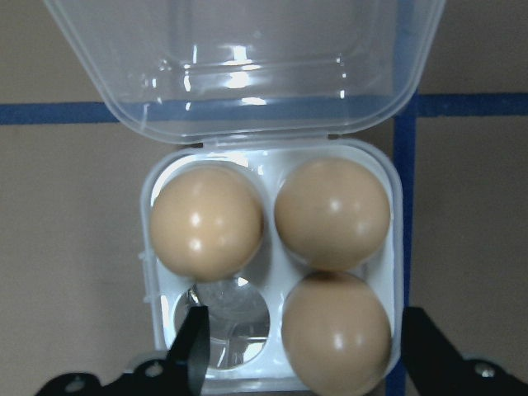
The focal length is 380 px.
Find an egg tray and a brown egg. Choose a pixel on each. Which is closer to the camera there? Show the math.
Egg tray: at (274, 271), depth ≈ 16.0 cm
Brown egg: at (336, 327), depth ≈ 13.3 cm
Compare the depths: 13.3 < 16.0
Closer to the camera: brown egg
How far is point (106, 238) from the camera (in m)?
0.187
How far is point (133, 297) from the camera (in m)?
0.191
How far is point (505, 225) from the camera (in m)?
0.177
